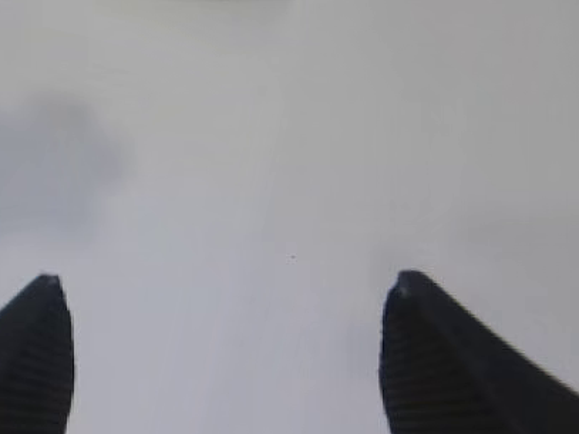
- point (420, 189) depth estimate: 17.8 inches
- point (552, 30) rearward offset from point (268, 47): 4.3 inches
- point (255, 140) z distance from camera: 16.2 inches
